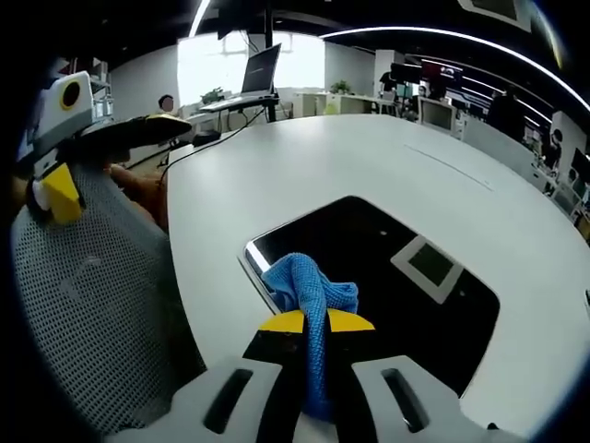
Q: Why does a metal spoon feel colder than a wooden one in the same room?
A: Metal conducts heat away from your hand faster than wood does.
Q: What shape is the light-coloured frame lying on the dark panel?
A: It is a roughly rectangular frame with a dark middle.
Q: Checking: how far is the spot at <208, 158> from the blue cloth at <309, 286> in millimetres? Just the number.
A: 410
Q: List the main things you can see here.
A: Gripper, blue cloth, dark glossy panel, white table, laptop, plants, people, desks, ceiling lights
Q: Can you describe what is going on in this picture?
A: A gripper with yellow tips is holding a blue cloth over a dark, glossy panel on a white table, as if to wipe it. Another gripper-like device is on the left, near a grey mesh surface. Behind the table is an office with desks, a laptop, plants and a few people.
